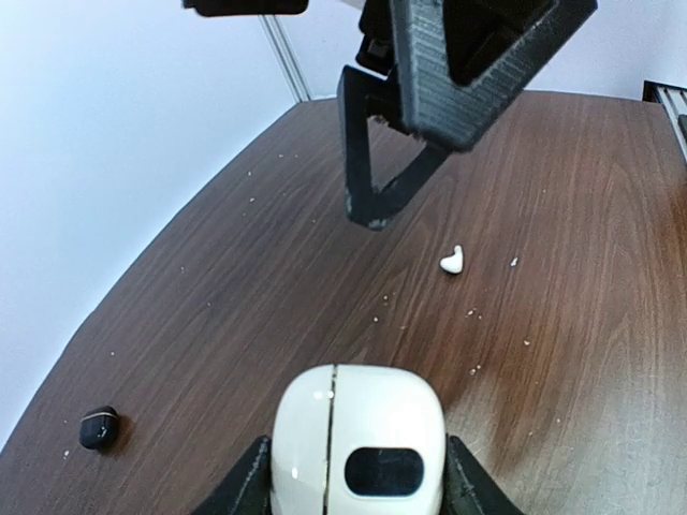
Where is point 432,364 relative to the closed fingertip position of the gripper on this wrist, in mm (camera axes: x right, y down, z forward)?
(55, 15, 154)

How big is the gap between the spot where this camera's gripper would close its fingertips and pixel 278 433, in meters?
0.03

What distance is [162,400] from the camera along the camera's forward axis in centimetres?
29.9

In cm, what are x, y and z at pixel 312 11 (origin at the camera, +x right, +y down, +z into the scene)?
(-8.0, -51.8, 59.9)

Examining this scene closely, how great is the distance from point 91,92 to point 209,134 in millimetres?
238

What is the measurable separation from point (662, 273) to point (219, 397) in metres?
0.39

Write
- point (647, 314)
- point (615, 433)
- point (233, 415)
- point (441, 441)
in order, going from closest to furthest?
point (441, 441) < point (615, 433) < point (647, 314) < point (233, 415)

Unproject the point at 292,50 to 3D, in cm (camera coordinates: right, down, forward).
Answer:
(-13.4, -48.2, 69.5)

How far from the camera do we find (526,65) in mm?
74

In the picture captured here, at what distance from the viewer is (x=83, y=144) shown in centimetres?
41.9

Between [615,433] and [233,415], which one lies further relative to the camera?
[233,415]

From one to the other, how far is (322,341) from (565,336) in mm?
188

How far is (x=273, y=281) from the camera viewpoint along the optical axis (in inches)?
14.16

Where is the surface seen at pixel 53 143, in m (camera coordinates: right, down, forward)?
(-0.435, -0.182, 0.379)

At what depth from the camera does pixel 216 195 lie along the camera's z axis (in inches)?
21.40

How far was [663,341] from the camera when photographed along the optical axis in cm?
18.7

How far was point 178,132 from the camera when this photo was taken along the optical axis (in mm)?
552

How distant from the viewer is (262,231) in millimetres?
427

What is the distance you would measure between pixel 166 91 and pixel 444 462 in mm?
655

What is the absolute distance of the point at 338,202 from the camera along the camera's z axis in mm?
416

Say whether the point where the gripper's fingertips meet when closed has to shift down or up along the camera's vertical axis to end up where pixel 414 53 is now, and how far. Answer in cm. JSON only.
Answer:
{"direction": "up", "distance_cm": 10.1}

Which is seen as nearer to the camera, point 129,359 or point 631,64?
point 129,359

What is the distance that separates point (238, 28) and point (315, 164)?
0.39 meters

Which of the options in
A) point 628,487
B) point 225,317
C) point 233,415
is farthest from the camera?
point 225,317

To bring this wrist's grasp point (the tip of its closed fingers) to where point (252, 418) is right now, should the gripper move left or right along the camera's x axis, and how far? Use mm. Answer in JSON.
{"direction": "left", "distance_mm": 80}

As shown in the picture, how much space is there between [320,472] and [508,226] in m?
0.29

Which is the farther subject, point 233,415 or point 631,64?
point 631,64
